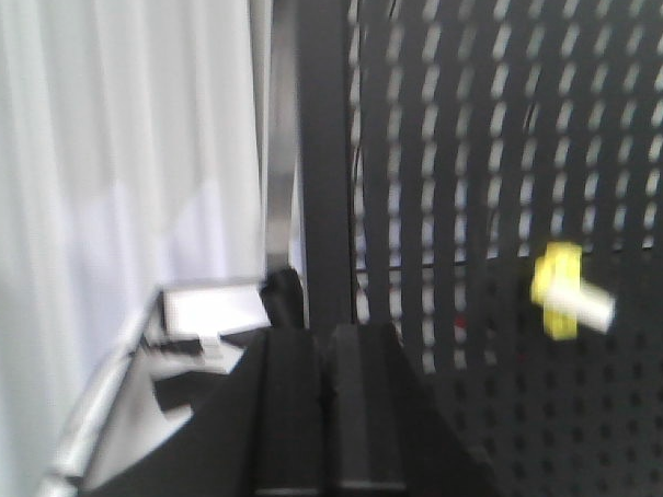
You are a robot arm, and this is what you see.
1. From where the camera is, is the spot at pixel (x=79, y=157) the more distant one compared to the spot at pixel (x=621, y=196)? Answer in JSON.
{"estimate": true}
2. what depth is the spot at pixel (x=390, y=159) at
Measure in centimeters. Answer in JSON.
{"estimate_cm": 24.1}
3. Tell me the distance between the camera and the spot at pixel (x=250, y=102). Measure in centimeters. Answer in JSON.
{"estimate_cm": 102.9}
